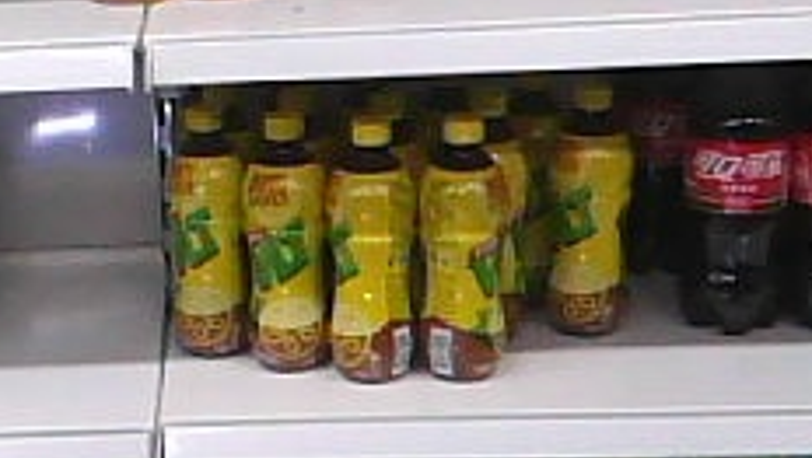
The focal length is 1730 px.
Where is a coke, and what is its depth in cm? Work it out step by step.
Position in the image: (736, 152)
Opposite edges: (683, 196), (784, 205)
Apparent size = √((784 − 683)² + (205 − 196)²) = 101 px
Physical size ≈ 7.5 cm
Depth = focal length × physical size ÷ apparent size = 1730 × 7.5 ÷ 101 = 128.5 cm
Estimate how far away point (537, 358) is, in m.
1.36
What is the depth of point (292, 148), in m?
1.31
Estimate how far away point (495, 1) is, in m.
1.23
